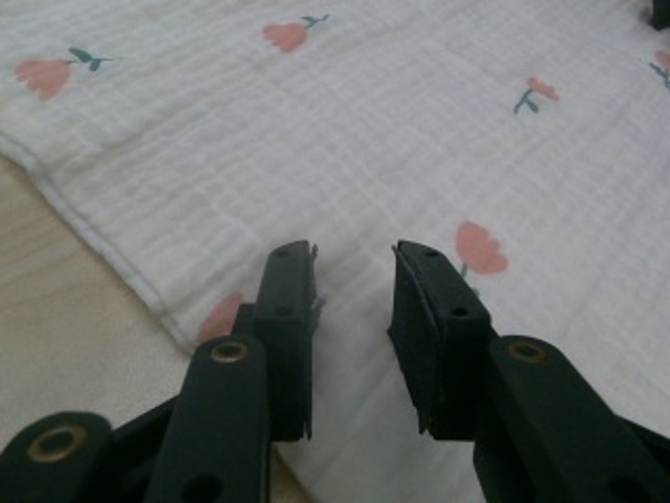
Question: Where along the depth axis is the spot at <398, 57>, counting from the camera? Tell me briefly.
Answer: It's about 0.175 m away.

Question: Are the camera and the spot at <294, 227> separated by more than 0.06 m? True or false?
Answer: true

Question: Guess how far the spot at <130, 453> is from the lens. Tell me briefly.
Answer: Maybe 0.061 m.

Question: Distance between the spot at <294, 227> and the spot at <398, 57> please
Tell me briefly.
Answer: That's roughly 0.089 m.

